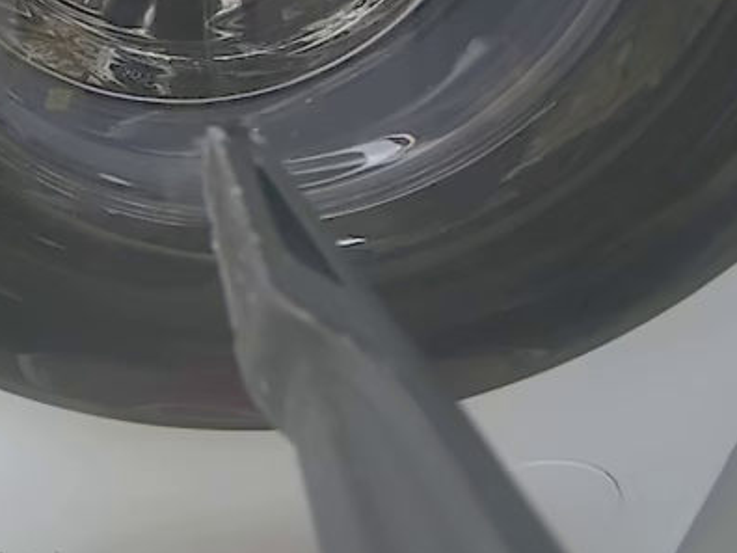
How far does the camera sit from the surface at (458, 202)?
Answer: roughly 44.1 centimetres
does the camera sit more than 70 centimetres from the surface at (172, 239)
Answer: no
Checking: how far is the surface at (432, 298) from my camera right now?
Answer: roughly 45.4 centimetres
